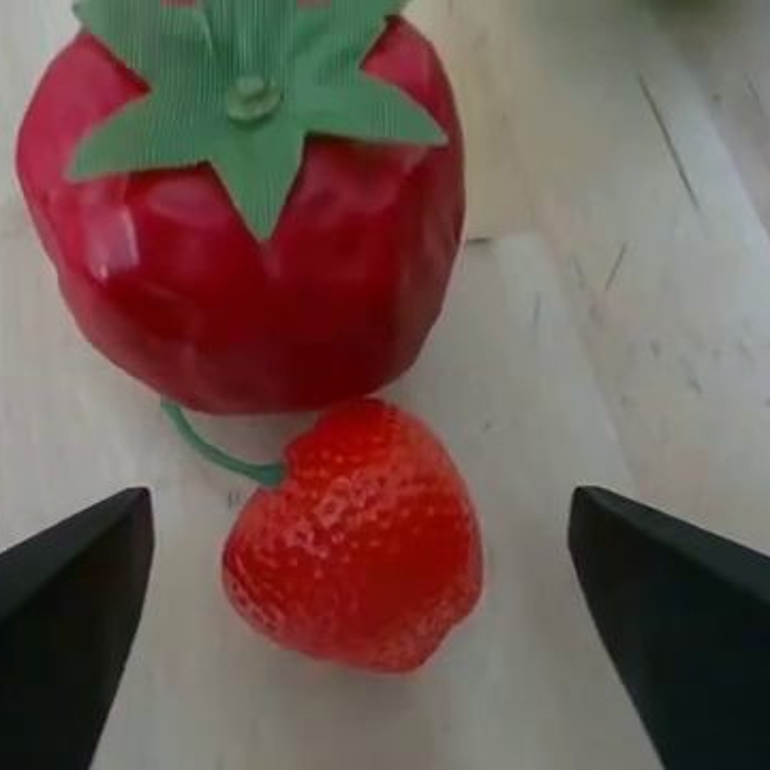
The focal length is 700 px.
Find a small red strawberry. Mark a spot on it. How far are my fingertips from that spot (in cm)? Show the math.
Where the fingertips would meet: pixel (367, 513), depth ≈ 11.0 cm
Small red strawberry: pixel (356, 535), depth ≈ 9.3 cm
Ahead = object depth − fingertip depth = 9.3 − 11.0 = -1.7 cm
Right of the fingertips ≈ -0.3 cm
Down from the fingertips ≈ 0.0 cm
Straight-line distance = √(ahead² + right² + down²) = √((-1.7)² + (-0.3)² + 0.0²) = 1.7 cm
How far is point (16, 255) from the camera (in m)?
0.14
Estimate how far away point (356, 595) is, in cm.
9.3
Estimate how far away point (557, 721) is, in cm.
11.5
